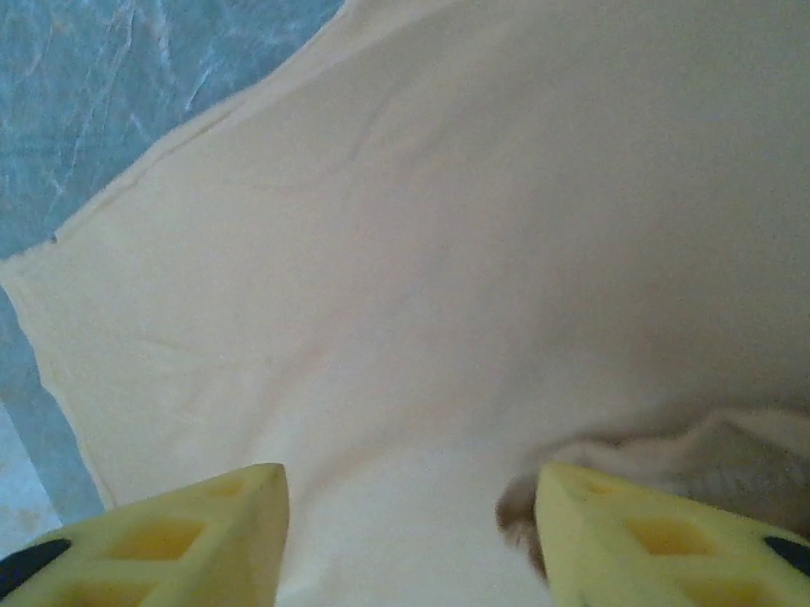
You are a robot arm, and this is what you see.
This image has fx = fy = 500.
### Tell me whether the hand should shift up or down, as the wrist camera sees it, to point at the cloth at (443, 253).
up

### Need depth of the cloth at (443, 253) from the camera. I need it in cm.
approximately 12.5 centimetres

### How far laterally do the gripper fingers have to travel to be aligned with the cloth at (443, 253)? I need it in cm.
0.8 centimetres right

